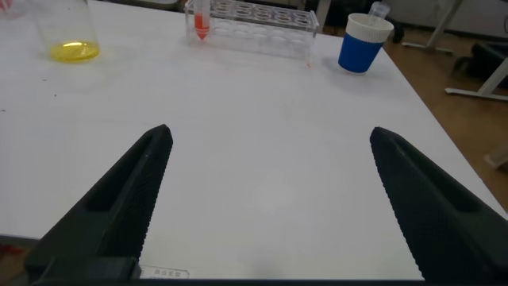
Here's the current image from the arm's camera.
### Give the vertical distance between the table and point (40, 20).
Approx. 0.062 m

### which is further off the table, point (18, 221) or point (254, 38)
Point (254, 38)

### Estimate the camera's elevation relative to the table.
Approx. 0.225 m

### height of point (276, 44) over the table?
Approx. 0.016 m

